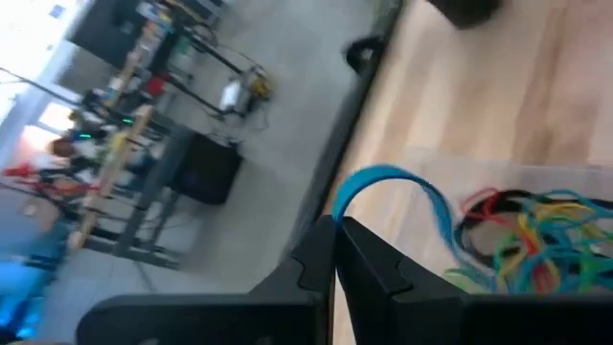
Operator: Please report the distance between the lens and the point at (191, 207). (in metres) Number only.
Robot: 3.103
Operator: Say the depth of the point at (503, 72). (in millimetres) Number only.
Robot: 329
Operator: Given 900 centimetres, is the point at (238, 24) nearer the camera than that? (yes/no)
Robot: yes
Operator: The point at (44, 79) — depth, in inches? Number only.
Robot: 125.1
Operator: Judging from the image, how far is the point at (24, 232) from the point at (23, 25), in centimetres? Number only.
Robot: 220.2
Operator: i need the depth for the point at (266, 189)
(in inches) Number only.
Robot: 89.7
